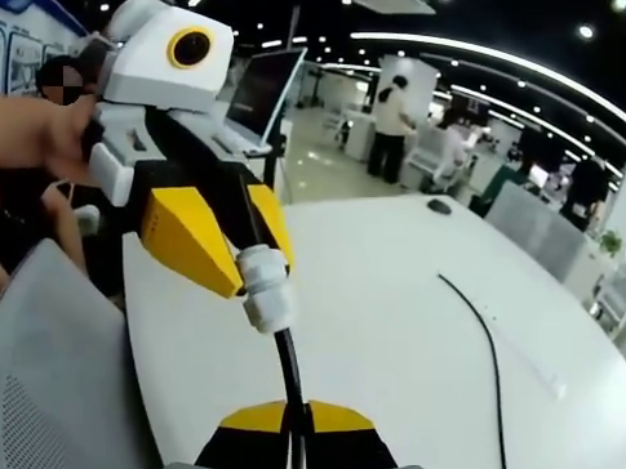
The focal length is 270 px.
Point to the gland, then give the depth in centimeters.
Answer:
[265, 287], 9.4 centimeters

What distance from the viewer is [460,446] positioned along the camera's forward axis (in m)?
0.229

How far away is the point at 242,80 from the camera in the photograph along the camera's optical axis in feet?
2.372

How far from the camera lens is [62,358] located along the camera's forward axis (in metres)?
0.162

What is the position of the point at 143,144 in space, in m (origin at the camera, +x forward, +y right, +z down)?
(0.103, -0.075, -0.044)

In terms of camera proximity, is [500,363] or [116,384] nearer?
[116,384]

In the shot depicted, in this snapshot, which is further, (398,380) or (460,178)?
(460,178)

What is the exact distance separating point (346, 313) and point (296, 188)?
8.301ft

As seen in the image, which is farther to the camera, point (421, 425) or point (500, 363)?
point (500, 363)

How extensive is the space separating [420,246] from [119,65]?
666mm

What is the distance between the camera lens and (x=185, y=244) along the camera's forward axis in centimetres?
8.8

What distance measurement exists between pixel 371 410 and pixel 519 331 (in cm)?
41.9

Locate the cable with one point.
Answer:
[287,360]

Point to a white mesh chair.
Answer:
(57,440)

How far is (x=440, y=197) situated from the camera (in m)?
1.075

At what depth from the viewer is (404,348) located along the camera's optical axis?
1.187 ft

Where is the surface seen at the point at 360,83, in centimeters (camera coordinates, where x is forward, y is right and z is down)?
(516.8, 107.2, -327.2)

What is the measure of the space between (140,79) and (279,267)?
12.7 centimetres

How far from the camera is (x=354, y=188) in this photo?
3.176 m

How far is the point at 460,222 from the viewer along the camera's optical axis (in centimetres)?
87.9
